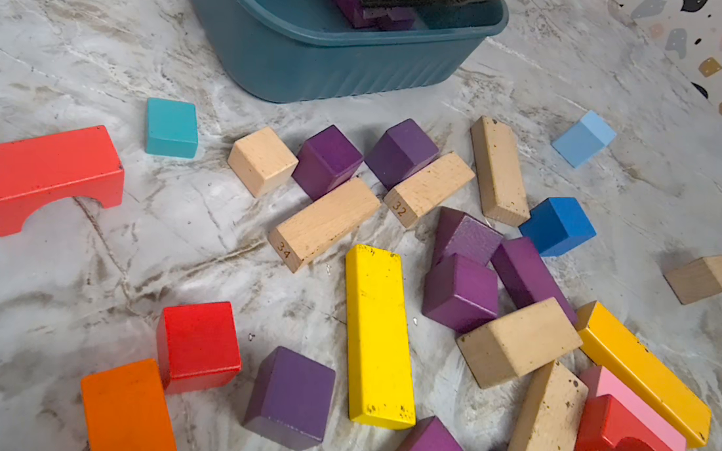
> What is the depth value of the surface at column 11, row 390?
[1] 0.149 m [2] 0.084 m
1
> The surface at column 522, row 413: less than 0.13 m from camera?
[1] Yes [2] No
2
> How far is the surface at column 530, row 93 from where the picture was taken?
[1] 0.214 m [2] 0.471 m [3] 1.033 m
2
> the depth at the surface at column 374, row 128?
[1] 0.336 m [2] 0.090 m [3] 0.047 m [4] 0.174 m
1
